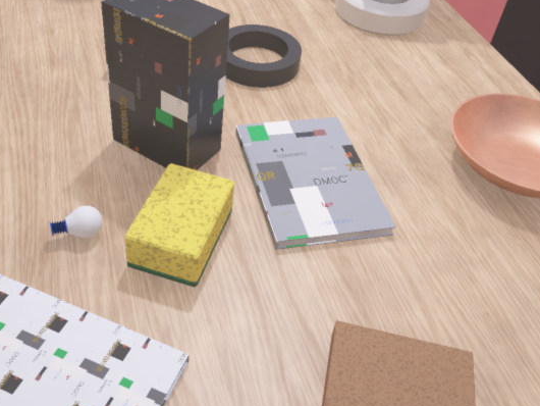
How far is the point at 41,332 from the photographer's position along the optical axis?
1.559 feet

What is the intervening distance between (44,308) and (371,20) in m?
0.60

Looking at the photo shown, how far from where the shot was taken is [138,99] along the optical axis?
0.60 meters

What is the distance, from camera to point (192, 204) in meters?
0.55

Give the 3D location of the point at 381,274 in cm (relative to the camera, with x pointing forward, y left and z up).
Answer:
(56.9, -10.1, -6.5)

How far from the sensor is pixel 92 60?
0.76m

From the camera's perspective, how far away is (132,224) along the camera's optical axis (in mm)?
524

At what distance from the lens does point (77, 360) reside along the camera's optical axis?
1.515 feet

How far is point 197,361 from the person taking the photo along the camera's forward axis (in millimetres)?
486

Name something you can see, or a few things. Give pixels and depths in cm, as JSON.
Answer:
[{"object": "bulb", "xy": [79, 222], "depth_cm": 54.1}, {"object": "book", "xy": [15, 390], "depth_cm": 44.0}, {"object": "sponge", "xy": [179, 224], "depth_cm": 53.0}, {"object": "box", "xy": [165, 73], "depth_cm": 55.7}]

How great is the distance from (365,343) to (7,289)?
0.956 ft

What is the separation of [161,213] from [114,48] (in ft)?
0.55

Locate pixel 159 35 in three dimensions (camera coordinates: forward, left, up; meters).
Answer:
(0.533, 0.096, 0.145)

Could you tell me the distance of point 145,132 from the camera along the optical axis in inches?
24.50
